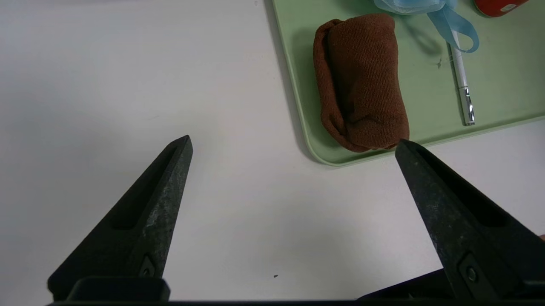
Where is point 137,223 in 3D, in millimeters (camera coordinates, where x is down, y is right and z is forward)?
(20, -39, 78)

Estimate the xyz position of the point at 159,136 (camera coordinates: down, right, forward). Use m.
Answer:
(-0.018, -0.114, 0.277)

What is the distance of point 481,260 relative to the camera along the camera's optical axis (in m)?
0.07

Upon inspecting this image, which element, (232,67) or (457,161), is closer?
(232,67)

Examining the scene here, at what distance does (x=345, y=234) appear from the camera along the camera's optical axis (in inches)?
11.73

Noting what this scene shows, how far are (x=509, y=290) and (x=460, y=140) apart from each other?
1.058 ft

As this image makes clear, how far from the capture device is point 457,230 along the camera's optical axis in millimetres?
80

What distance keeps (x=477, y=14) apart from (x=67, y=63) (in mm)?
482

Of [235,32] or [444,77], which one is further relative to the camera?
[444,77]

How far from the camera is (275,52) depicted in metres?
0.30

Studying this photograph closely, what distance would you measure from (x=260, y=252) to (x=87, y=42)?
0.907 feet

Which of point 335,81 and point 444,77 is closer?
point 335,81

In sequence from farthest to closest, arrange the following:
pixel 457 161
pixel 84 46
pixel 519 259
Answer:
pixel 457 161 → pixel 84 46 → pixel 519 259

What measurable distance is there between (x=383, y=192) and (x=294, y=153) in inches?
4.40

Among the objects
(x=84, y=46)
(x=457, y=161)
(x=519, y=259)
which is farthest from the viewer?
(x=457, y=161)

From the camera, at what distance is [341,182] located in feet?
0.99

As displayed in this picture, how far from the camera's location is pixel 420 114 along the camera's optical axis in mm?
323

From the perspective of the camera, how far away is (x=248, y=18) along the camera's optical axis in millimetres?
302

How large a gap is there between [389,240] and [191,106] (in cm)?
26.0

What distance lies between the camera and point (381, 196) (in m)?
0.31

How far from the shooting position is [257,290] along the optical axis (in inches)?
10.98

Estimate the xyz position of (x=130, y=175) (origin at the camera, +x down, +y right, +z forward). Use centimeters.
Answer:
(2.1, -14.0, 26.9)

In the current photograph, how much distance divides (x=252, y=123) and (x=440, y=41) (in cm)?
25.6
